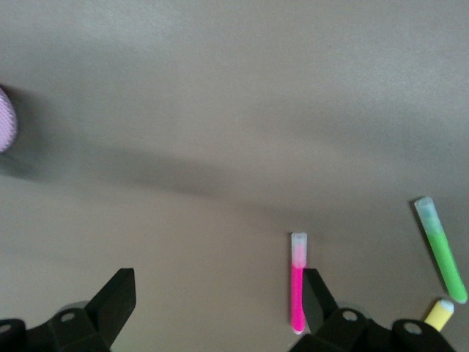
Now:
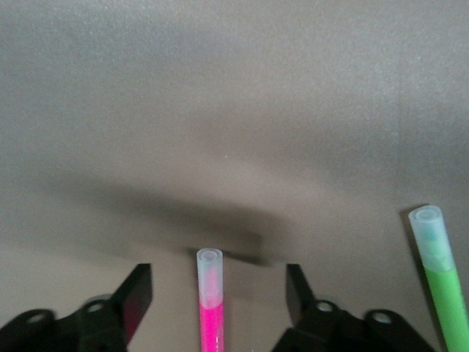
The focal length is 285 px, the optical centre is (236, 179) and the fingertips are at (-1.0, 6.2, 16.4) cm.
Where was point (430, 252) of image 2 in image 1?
[428, 223]
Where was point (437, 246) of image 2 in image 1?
[432, 219]
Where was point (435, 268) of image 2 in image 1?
[432, 232]
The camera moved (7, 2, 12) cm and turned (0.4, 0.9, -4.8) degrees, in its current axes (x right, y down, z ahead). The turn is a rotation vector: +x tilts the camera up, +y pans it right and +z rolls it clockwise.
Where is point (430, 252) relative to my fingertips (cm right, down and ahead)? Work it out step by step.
Match in image 1: (428, 223)
Lens distortion: small, but the point shifts too little to triangulate reliably
Depth ≈ 15.7 cm
Right of the camera = (x − centre x) × depth ÷ focal length = (430 − 236) × 15.7 ÷ 285 = 10.7 cm
Down from the camera = (y − centre y) × depth ÷ focal length = (252 − 179) × 15.7 ÷ 285 = 4.0 cm
Offset = (right, down, depth) − fingertips = (10.7, 4.0, 15.7) − (-1.0, 6.2, 16.4) = (11.7, -2.2, -0.7) cm
Between the fingers? no
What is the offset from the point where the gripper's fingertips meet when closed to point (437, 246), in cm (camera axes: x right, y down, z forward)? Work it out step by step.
Match in image 1: (432, 219)
Lens distortion: small
With the camera's turn undone = (432, 219) rotated by (-0.4, -0.9, 4.8) degrees = (422, 237)
Disparity in x = 422 − 437 = -15 px
Pixels from centre = 422 − 236 = 186 px
Depth = (focal length × move right − pixels from centre × move ahead) ÷ disparity = (285 × 7 − 186 × 12) ÷ (-15) = (1995 − 2232) ÷ (-15) = -237 ÷ (-15) = 15.8 cm
Right of the camera = (x − centre x) × depth ÷ focal length = (437 − 236) × 15.8 ÷ 285 = 11.1 cm
Down from the camera = (y − centre y) × depth ÷ focal length = (246 − 179) × 15.8 ÷ 285 = 3.7 cm
Offset = (right, down, depth) − fingertips = (11.1, 3.7, 15.8) − (-1.0, 6.2, 16.4) = (12.1, -2.5, -0.6) cm
Between the fingers? no
